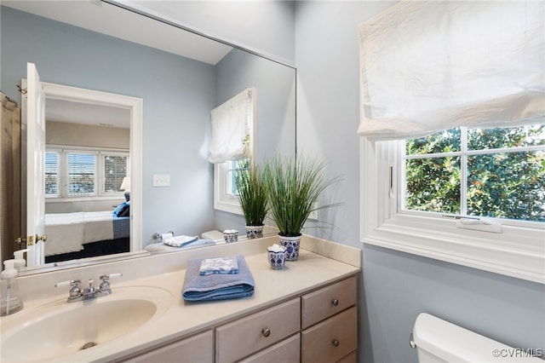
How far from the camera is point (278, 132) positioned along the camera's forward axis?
1642 mm

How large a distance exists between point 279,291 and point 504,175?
37.2 inches

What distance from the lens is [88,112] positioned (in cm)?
103

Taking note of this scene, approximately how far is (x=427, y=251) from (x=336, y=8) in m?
1.34

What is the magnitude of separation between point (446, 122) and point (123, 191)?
1362mm

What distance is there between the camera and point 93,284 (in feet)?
3.22

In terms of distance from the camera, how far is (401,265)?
1.10 metres

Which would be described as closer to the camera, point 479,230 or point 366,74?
point 479,230

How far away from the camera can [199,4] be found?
1.27 metres

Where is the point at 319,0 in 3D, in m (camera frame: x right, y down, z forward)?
(0.28, -1.09, 1.48)

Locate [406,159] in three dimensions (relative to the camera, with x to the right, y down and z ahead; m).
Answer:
(0.64, -0.10, 1.18)

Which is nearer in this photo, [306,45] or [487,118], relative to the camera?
[487,118]

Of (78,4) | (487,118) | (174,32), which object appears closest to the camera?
(487,118)

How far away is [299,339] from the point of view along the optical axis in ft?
3.26

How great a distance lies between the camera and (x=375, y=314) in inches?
46.8

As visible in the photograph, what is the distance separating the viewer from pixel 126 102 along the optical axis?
1111 mm

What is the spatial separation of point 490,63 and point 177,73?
1304mm

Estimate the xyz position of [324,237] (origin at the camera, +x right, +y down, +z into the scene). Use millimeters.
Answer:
(306, 331, 1456)

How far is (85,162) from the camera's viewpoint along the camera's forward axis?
1.01 meters

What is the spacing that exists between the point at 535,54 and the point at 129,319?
1625 millimetres

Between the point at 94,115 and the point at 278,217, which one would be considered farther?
the point at 278,217

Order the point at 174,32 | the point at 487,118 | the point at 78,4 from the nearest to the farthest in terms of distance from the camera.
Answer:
the point at 487,118
the point at 78,4
the point at 174,32

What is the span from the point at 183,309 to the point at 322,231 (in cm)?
89
